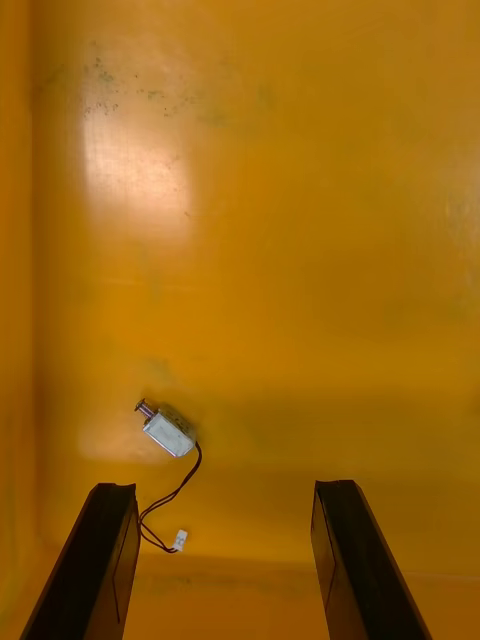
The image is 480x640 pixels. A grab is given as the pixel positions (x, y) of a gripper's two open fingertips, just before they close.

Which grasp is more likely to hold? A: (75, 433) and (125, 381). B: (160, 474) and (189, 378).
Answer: B

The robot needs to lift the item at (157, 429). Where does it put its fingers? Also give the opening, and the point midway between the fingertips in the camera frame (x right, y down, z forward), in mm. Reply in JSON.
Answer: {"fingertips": [[140, 448], [189, 395]], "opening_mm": 34, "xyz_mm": [-29, 49, 171]}

